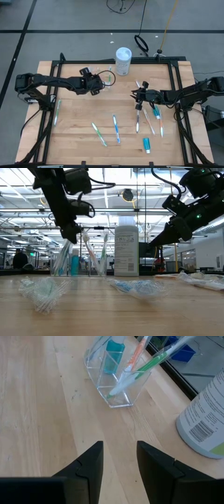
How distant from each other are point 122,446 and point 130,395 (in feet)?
0.426

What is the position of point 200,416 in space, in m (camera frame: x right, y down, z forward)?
(0.140, -0.005, 0.242)

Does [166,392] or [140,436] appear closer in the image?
[140,436]

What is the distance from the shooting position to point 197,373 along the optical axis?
106.65 inches

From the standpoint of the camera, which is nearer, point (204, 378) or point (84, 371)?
point (84, 371)

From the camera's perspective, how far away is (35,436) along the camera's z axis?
19.9cm

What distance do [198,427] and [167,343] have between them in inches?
120.85

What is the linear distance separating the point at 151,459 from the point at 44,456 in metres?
0.152

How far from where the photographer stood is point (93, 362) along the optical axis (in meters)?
0.366

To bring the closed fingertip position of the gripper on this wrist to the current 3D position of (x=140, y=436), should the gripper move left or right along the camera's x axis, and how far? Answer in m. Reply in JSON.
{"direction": "right", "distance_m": 0.042}

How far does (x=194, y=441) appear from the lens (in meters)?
0.258

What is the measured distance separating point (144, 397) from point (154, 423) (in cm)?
7.3

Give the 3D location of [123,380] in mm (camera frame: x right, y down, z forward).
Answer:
(20, -69, 264)

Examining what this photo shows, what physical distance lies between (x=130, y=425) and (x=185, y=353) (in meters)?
3.066

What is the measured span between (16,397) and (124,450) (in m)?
0.189

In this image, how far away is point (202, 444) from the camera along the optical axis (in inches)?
9.90

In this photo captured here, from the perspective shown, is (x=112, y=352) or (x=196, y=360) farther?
(x=196, y=360)

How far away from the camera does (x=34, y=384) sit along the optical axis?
0.263 m

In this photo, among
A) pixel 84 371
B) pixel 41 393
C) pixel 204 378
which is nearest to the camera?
pixel 41 393

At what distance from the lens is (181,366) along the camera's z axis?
2715 millimetres

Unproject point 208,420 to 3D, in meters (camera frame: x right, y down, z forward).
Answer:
(0.145, 0.000, 0.231)

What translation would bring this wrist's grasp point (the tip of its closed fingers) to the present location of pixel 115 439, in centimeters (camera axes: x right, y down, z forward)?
(0.0, 1.1, 12.7)

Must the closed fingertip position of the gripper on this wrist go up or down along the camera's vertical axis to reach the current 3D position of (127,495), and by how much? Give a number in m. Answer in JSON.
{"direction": "down", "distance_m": 0.074}

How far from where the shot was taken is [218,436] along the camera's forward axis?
0.755 feet

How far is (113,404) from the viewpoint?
0.285 metres

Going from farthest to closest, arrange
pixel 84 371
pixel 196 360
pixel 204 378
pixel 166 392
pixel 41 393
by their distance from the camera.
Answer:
1. pixel 196 360
2. pixel 204 378
3. pixel 166 392
4. pixel 84 371
5. pixel 41 393

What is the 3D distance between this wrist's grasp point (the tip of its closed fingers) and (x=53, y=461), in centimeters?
11.4
